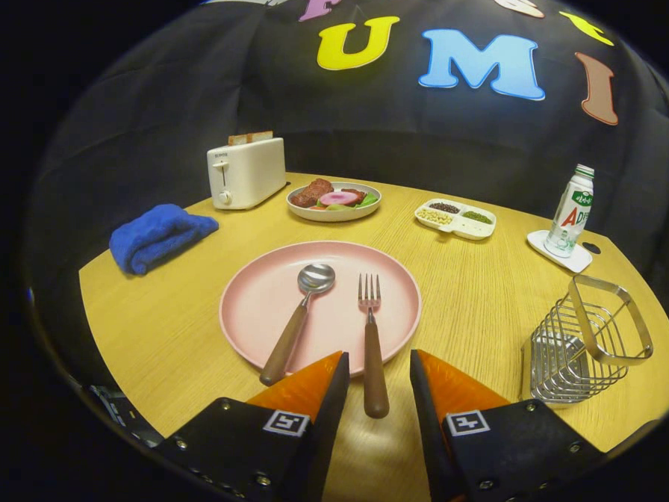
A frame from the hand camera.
**what depth is the white toaster at (246,172) at
Measure in m. Round it.**
Approximately 0.51 metres.

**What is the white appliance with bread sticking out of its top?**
A toaster

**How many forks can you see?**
One fork

**Range to the small divided dish at (455,217) (m)? Round it.**
Approximately 0.46 metres.

**Does the spoon at (296,323) lie beyond 0.4 metres of the camera?**
No.

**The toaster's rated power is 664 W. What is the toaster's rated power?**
The toaster is rated at 664 W.

**What distance separates the bottle at (570,212) from the camera (m)? Round it.**
Approximately 0.28 metres.

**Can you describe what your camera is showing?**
A wooden table is set with a pink plate holding a spoon and fork, along with a toaster, a blue cloth, a plate of food, a divided dish, a bottle and a wire basket, in front of a black backdrop with colourful letters.

